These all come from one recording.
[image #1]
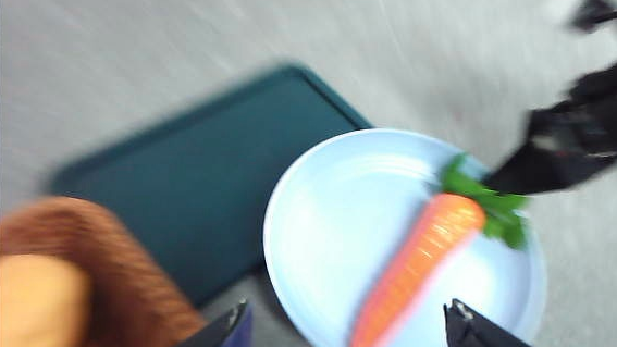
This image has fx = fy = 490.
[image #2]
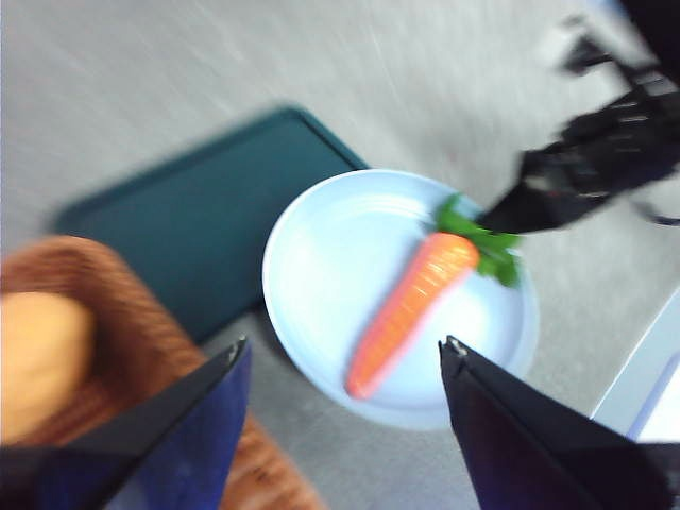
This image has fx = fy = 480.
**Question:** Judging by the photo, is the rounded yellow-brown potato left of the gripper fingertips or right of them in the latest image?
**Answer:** Left

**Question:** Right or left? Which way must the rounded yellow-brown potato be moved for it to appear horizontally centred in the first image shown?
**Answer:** Right

